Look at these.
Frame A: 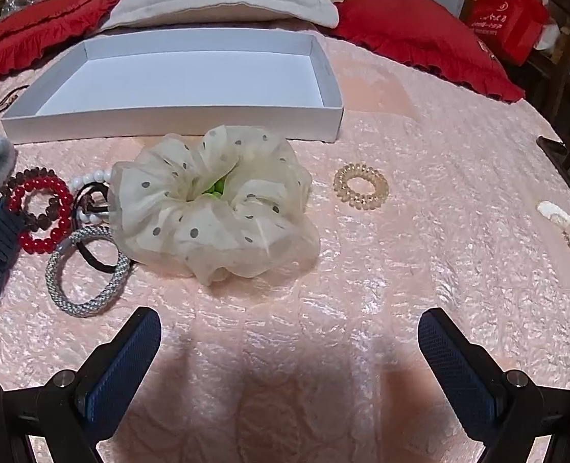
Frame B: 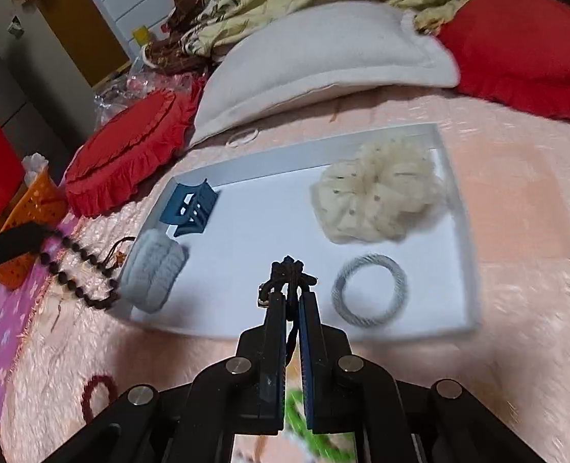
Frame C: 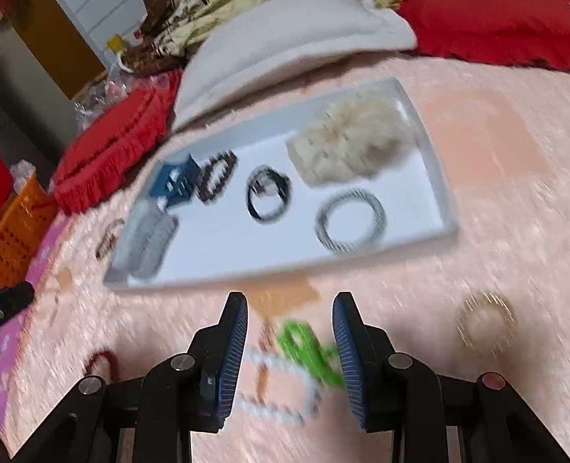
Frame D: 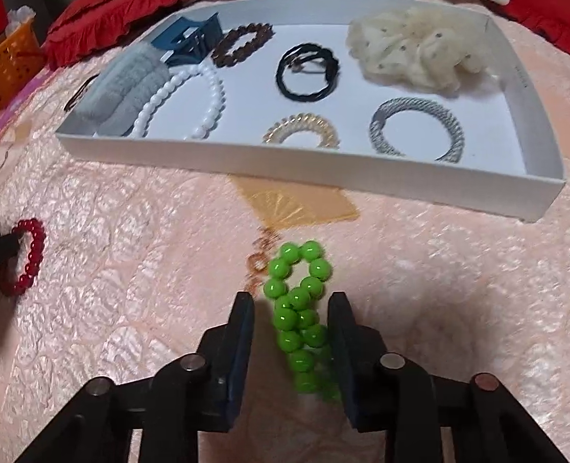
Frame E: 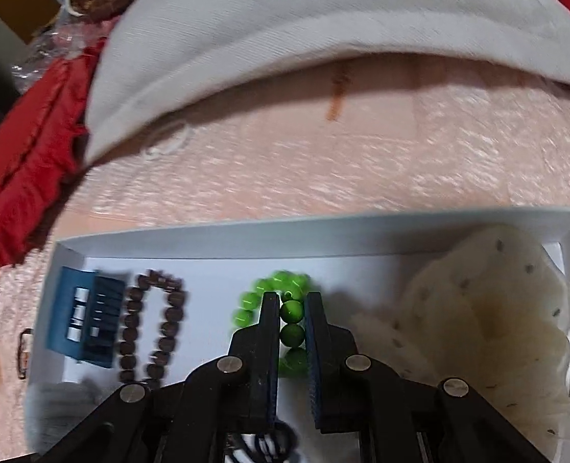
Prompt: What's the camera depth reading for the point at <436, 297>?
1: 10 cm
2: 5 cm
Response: 1: 10 cm

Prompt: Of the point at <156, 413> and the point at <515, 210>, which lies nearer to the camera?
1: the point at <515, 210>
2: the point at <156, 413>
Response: 2: the point at <156, 413>

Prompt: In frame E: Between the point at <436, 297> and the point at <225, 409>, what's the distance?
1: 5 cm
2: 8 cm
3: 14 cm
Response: 2: 8 cm

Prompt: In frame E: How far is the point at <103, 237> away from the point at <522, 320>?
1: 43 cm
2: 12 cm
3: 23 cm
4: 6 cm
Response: 3: 23 cm

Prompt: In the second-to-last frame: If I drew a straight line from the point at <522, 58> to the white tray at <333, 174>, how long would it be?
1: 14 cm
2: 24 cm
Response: 2: 24 cm

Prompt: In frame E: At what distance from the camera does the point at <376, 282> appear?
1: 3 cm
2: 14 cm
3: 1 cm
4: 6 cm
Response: 2: 14 cm

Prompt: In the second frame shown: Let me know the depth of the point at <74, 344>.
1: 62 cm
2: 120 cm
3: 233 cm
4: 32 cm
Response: 4: 32 cm

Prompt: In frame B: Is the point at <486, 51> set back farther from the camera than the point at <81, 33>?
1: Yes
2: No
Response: 2: No

